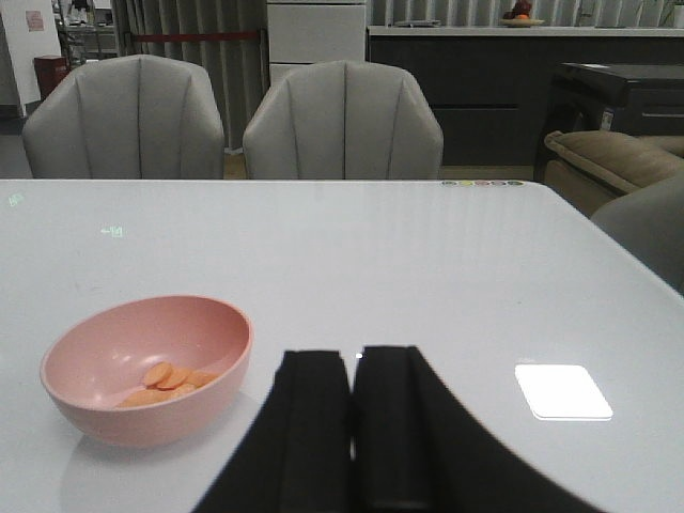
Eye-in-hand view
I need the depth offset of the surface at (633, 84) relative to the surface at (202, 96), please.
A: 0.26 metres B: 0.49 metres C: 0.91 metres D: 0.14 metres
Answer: A
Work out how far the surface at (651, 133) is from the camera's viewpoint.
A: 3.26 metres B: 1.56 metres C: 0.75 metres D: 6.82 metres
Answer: B
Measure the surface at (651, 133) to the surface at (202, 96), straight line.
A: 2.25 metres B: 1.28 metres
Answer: B
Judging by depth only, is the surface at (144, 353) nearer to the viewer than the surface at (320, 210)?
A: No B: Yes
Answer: B
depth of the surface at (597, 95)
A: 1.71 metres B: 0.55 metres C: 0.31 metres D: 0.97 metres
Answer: A
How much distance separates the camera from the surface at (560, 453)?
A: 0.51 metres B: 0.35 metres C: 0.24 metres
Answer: B
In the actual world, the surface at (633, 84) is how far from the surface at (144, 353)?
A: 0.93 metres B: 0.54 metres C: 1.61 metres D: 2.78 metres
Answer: C
